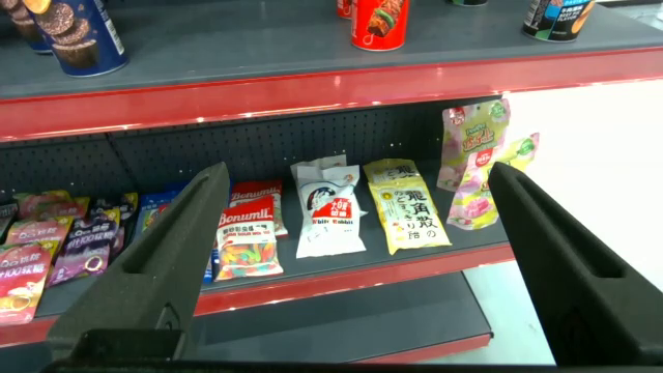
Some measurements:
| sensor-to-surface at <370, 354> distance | 99 cm |
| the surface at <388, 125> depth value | 85 cm |
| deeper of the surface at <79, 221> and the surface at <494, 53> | the surface at <79, 221> |
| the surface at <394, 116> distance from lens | 84 cm |
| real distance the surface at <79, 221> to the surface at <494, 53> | 86 cm |
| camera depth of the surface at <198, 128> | 76 cm |
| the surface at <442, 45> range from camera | 41 cm |
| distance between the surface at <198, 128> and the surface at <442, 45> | 56 cm |
